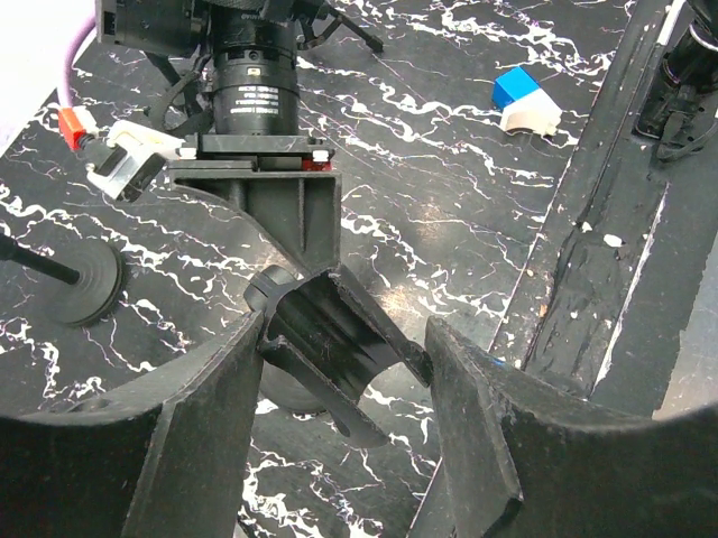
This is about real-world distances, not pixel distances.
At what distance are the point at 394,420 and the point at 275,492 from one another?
134 millimetres

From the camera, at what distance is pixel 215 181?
0.26 metres

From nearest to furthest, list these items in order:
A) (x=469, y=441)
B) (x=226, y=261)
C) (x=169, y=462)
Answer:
(x=169, y=462) → (x=469, y=441) → (x=226, y=261)

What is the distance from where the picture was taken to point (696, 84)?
1.550 ft

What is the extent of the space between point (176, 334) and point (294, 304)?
1.283 ft

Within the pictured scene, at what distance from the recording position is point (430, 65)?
55.3 centimetres

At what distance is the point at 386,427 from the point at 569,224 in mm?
285

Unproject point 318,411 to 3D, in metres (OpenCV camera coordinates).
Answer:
(-0.033, 0.139, 0.439)

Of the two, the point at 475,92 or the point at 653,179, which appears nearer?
the point at 653,179

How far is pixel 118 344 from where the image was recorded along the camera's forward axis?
0.50 m

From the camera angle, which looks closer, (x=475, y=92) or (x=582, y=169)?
(x=582, y=169)

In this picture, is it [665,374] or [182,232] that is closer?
[665,374]

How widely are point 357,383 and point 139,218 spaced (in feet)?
1.59

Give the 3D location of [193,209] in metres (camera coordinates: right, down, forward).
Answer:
(-0.193, -0.078, 0.539)

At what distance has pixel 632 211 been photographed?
457 mm

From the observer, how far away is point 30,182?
595 mm

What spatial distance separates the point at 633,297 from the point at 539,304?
0.09 metres

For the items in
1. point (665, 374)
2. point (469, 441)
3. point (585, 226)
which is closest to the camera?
point (469, 441)

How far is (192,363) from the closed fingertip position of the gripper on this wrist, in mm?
61

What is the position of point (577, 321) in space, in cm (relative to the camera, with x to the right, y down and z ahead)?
(22.5, 4.8, 43.3)

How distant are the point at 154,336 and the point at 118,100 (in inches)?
14.08

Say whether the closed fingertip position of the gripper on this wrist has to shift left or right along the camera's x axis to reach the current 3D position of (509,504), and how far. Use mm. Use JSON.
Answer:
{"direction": "right", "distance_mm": 27}

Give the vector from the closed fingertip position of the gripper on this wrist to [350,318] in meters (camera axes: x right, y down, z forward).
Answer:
(0.002, -0.002, 0.002)

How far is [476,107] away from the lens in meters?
0.52

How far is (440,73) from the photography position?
21.55 inches

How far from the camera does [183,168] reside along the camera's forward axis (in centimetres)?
25.1

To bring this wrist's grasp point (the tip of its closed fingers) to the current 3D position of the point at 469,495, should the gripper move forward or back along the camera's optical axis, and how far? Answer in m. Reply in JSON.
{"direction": "back", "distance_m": 0.057}
